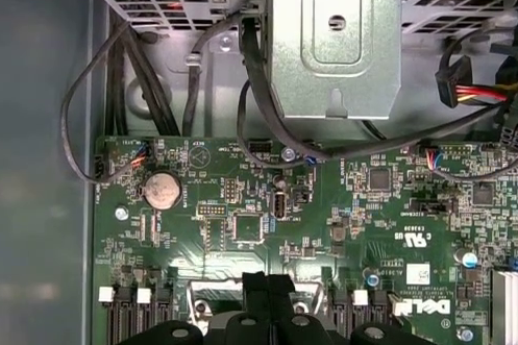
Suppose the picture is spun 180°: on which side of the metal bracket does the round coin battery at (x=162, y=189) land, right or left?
right
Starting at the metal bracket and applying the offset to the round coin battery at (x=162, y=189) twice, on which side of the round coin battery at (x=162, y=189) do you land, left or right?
left
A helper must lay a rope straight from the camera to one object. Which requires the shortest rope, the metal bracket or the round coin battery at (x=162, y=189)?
the metal bracket
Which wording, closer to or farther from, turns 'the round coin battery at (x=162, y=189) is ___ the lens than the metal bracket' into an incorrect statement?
closer to
